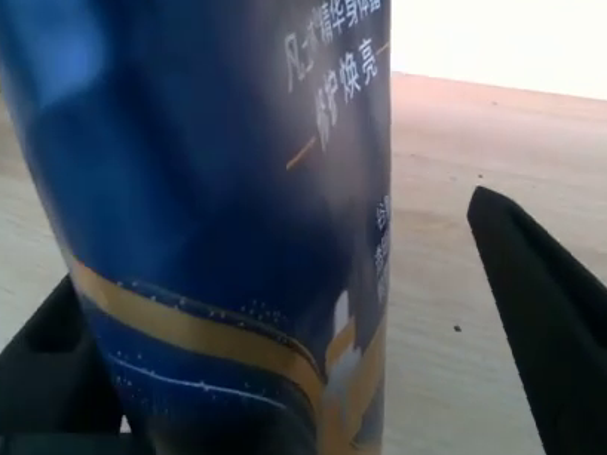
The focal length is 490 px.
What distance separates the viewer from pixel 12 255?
21.4cm

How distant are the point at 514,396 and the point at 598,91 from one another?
266mm

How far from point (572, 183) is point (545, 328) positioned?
0.208 m

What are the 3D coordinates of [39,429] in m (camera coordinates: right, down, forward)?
(-0.035, 0.027, 0.062)

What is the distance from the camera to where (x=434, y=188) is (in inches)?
10.20

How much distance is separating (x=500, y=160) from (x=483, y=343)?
0.140 meters

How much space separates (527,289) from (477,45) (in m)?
0.299

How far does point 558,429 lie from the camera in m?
0.085

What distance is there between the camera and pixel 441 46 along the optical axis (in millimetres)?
355

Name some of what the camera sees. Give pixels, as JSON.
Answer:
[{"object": "tube", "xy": [212, 181]}]

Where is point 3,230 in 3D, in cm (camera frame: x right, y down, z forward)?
(-14.7, 0.1, 22.9)

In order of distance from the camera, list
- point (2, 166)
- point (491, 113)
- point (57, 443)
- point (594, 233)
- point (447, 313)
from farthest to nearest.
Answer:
1. point (491, 113)
2. point (2, 166)
3. point (594, 233)
4. point (447, 313)
5. point (57, 443)

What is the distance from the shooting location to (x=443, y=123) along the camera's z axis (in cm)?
31.8

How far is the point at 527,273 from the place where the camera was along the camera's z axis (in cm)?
9.6

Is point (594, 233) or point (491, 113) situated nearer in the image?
point (594, 233)

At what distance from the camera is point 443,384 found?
0.540 feet

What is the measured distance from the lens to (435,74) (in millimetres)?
369

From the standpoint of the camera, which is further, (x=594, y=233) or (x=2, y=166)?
(x=2, y=166)
